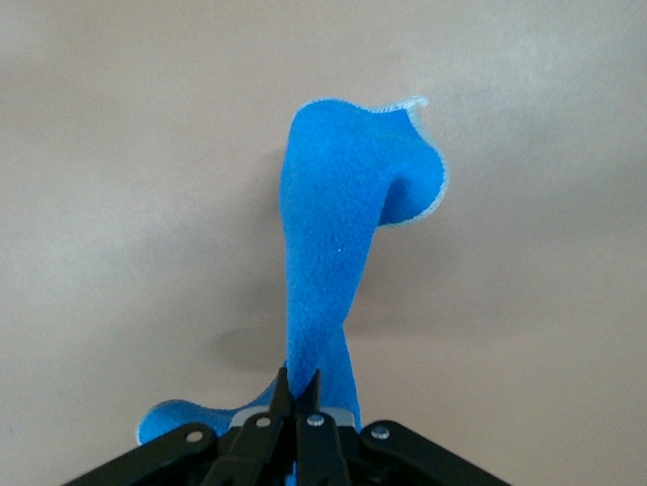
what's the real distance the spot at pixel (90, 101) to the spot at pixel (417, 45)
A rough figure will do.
approx 28 cm
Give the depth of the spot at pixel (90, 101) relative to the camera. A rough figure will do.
I'd estimate 33 cm.
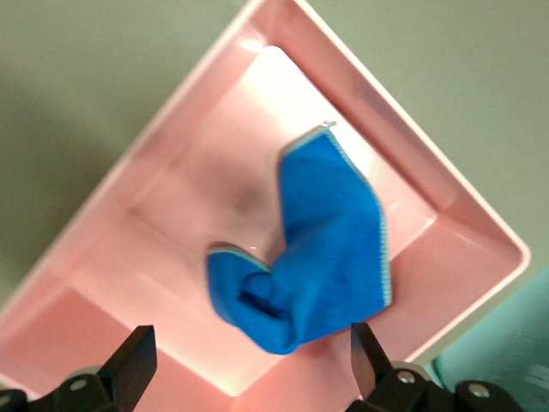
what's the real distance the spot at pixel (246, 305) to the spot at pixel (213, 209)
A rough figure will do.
approx 9 cm
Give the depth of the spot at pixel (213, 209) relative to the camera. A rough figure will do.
I'd estimate 31 cm.
